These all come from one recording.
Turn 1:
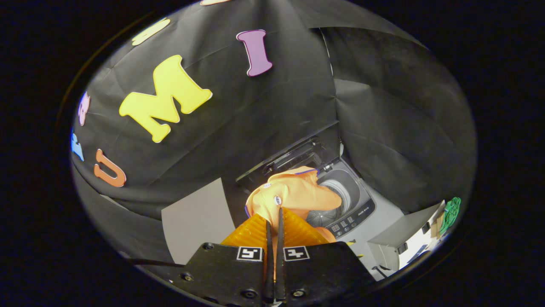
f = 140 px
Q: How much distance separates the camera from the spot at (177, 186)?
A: Looks like 66.9 cm.
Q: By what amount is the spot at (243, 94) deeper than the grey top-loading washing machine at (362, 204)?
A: Looks like 16.9 cm.
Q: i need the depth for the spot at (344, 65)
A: Close to 45.2 cm.
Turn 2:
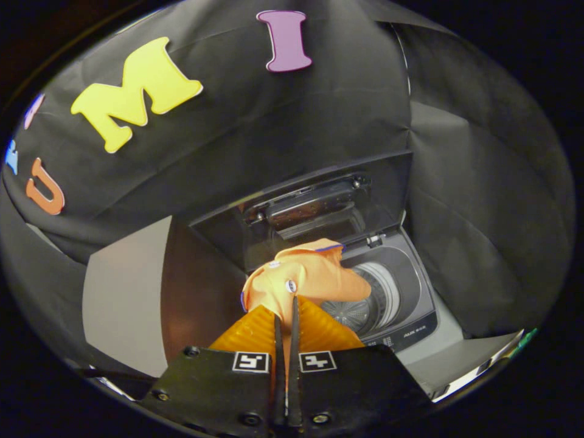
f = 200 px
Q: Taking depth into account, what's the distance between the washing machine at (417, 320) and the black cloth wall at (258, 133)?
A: I get 69.1 cm.
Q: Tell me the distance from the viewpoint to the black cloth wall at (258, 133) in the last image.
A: 55.3 cm or so.
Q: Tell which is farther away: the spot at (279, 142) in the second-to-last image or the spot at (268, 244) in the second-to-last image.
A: It's the spot at (279, 142) in the second-to-last image.
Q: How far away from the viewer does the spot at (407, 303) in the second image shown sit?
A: 31.4 cm or so.
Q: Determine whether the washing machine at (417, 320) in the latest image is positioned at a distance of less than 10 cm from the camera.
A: No.
